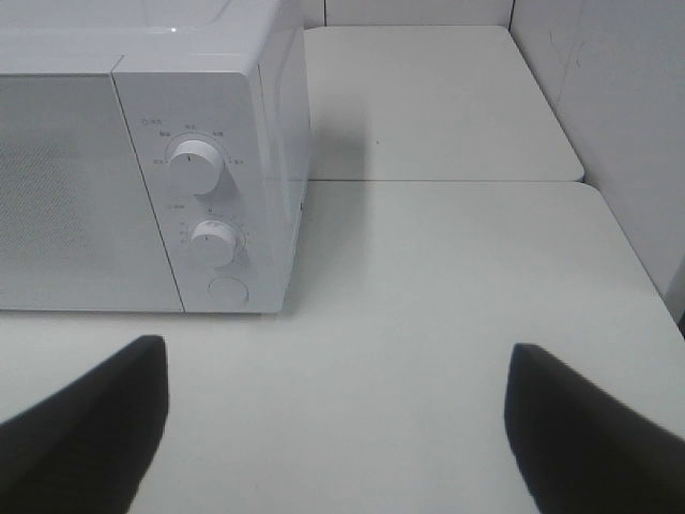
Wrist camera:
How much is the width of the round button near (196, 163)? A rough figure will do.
It measures about 4 centimetres.
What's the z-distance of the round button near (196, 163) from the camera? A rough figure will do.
That's 38 centimetres.
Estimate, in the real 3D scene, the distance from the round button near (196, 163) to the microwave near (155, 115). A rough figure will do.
Straight line: 4 centimetres.
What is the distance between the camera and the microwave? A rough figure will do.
I'd say 37 centimetres.
